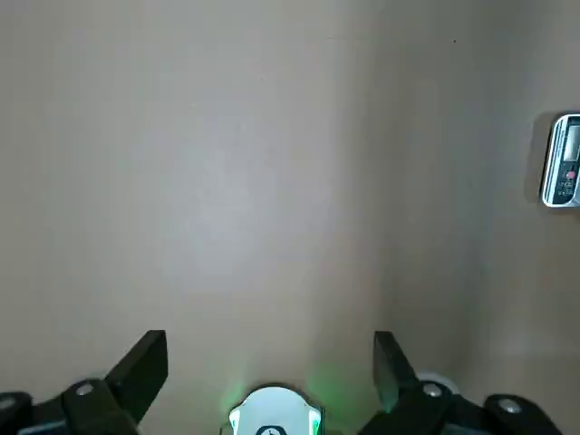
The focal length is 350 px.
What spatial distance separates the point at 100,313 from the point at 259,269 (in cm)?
32.9

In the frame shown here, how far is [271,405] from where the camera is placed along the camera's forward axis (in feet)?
2.251

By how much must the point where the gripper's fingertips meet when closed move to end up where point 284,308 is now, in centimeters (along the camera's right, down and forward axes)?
(-0.6, 11.3, 51.3)

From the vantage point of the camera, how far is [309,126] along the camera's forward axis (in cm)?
57.4

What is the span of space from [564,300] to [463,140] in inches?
14.61

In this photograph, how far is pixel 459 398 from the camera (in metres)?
0.099

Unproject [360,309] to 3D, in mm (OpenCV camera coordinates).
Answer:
(130, 165, 666)

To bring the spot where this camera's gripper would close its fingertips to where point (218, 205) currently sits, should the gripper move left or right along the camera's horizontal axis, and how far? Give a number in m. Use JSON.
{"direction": "left", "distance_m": 0.118}

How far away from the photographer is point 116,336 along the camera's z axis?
0.695 metres

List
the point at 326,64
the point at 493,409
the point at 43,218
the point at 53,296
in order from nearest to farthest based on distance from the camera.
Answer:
the point at 493,409 → the point at 326,64 → the point at 43,218 → the point at 53,296

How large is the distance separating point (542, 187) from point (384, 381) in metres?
0.617

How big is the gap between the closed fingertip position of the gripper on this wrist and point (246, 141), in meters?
0.469

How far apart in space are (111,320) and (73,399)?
67.8 cm

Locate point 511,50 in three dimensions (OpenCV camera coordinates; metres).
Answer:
(0.338, -0.265, 0.536)

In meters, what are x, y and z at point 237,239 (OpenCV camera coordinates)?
(-0.096, 0.031, 0.632)

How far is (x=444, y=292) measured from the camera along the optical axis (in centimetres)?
65.2

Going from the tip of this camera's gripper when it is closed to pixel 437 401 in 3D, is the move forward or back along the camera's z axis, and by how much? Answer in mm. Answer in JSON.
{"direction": "back", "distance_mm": 65}

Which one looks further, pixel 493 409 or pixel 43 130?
pixel 43 130

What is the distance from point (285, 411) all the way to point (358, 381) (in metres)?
0.157

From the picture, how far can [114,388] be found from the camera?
10.5 cm

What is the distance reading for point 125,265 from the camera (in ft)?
2.135

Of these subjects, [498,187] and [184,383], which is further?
[184,383]

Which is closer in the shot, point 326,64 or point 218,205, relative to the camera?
point 326,64

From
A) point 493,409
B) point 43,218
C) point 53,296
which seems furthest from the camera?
point 53,296

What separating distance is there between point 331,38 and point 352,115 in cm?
12.0

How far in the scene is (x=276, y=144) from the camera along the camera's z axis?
0.583m

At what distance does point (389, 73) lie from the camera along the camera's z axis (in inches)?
21.60
